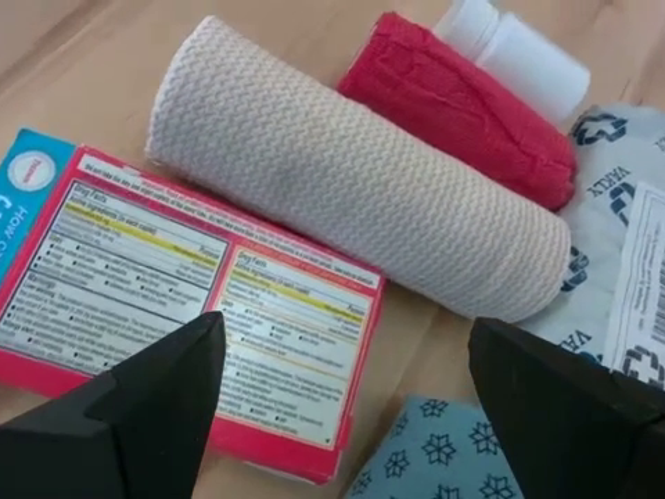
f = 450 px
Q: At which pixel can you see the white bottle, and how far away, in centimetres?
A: (x=518, y=50), 21 cm
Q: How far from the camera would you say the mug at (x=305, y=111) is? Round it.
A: I can't see the mug here.
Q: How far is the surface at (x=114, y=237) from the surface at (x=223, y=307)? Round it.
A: 4 cm.
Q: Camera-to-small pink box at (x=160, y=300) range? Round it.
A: 14 cm.
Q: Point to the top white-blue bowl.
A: I can't find the top white-blue bowl in this picture.
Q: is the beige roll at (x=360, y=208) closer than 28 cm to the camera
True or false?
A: True.
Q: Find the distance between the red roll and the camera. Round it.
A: 20 cm.
